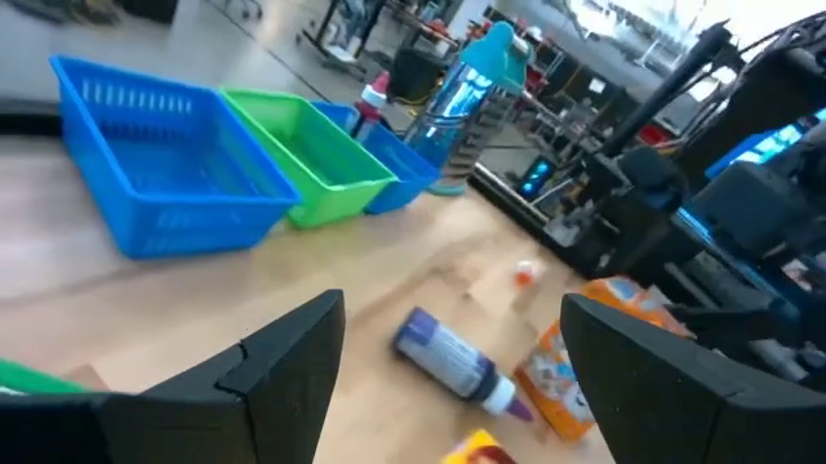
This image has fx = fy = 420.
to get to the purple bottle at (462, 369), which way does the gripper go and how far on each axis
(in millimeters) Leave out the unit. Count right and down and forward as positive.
+27, +164, +188
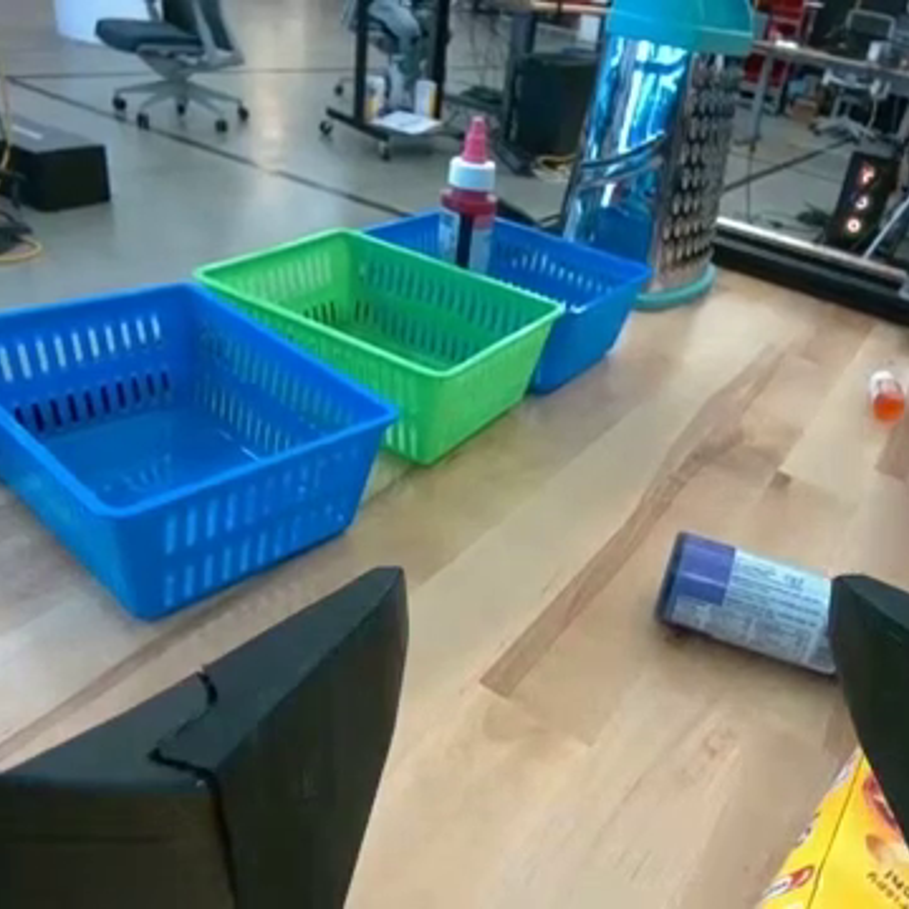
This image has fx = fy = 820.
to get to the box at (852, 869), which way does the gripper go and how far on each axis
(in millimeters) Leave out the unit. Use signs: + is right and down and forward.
+72, +124, +73
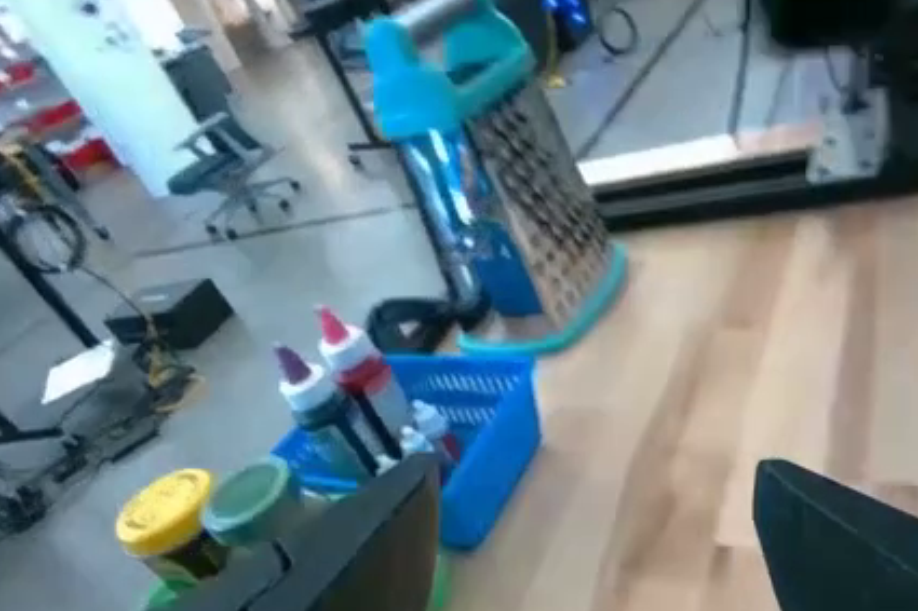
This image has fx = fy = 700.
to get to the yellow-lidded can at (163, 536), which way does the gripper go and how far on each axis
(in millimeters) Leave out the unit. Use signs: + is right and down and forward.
-181, +128, +175
